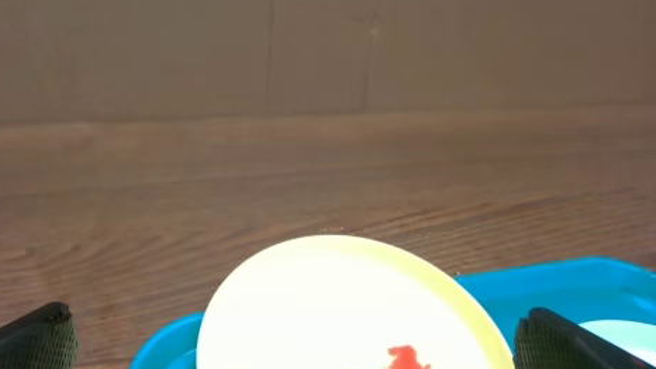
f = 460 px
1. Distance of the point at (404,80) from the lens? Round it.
69 centimeters.
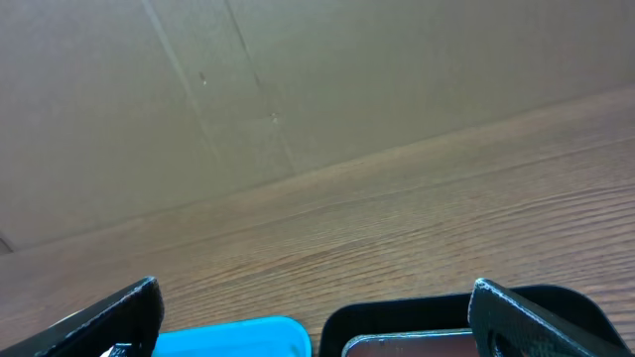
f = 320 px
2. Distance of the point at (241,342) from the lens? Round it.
32 centimeters.
